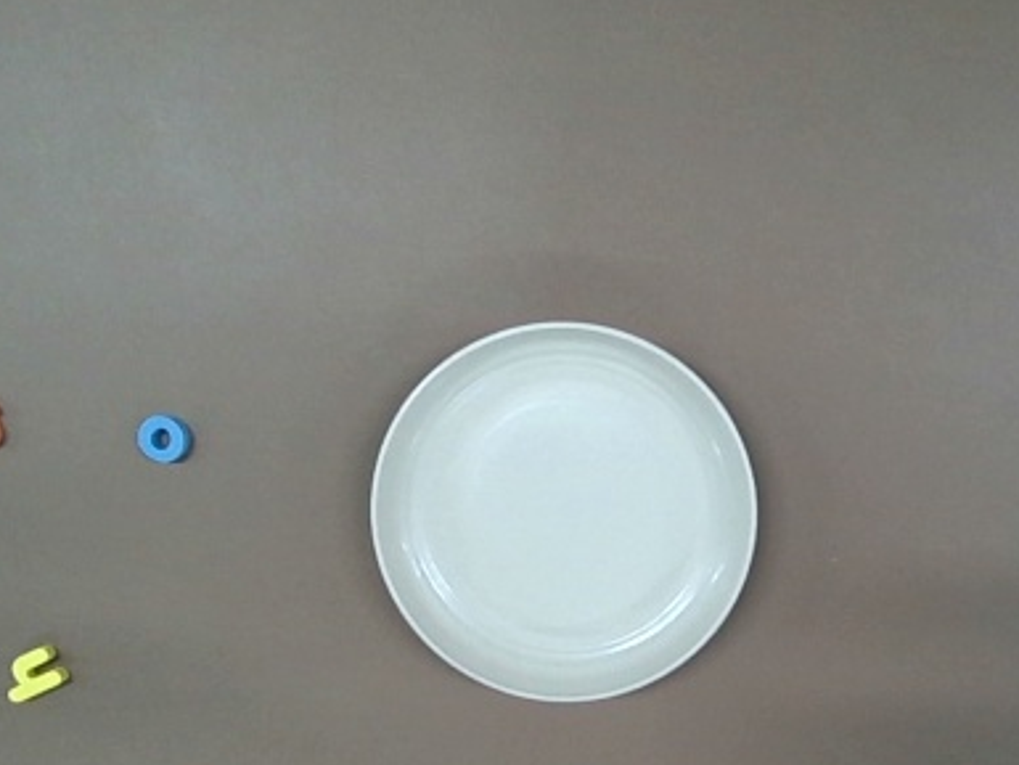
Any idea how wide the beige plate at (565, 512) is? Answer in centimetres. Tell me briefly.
Roughly 19.9 cm.

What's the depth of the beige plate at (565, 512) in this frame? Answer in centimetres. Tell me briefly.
About 54.7 cm.

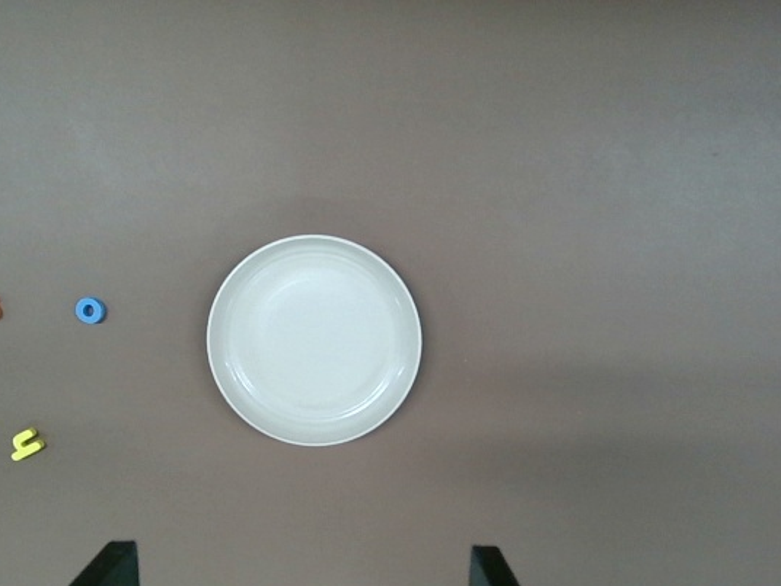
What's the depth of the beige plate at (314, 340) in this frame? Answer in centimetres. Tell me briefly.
About 54.2 cm.

